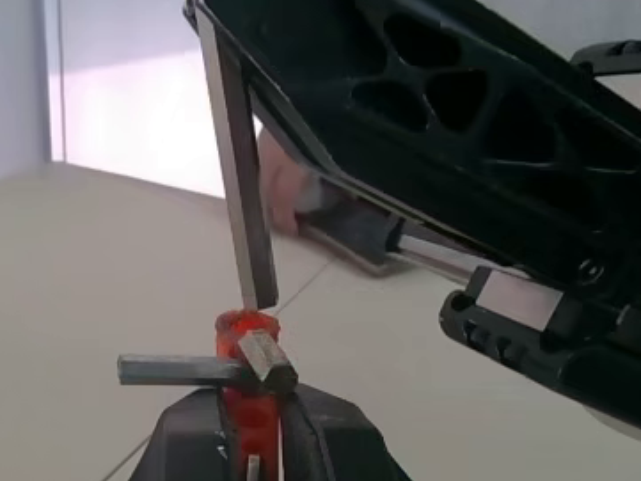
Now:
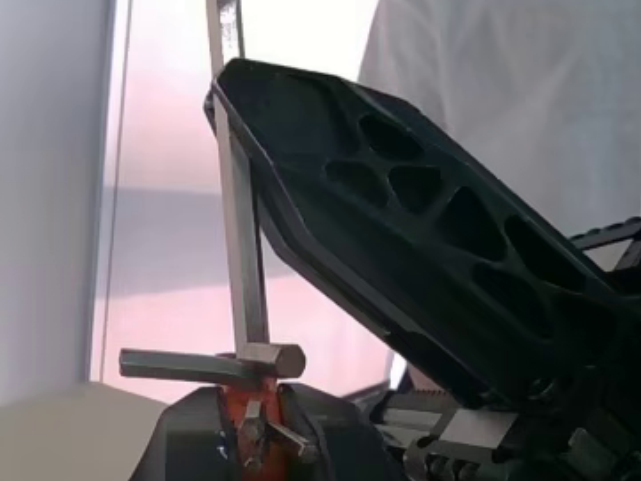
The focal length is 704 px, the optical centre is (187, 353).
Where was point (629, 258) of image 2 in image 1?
on the gripper
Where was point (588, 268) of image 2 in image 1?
on the gripper
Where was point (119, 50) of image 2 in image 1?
out of view
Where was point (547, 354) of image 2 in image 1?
on the gripper
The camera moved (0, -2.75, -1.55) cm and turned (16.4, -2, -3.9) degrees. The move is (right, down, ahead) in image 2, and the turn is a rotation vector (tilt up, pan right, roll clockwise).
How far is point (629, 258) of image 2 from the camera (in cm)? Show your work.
In image 1: it moves with the camera, so can't triangulate
Depth: about 10.7 cm
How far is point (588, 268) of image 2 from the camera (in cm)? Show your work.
In image 1: it moves with the camera, so can't triangulate
Depth: about 9.9 cm
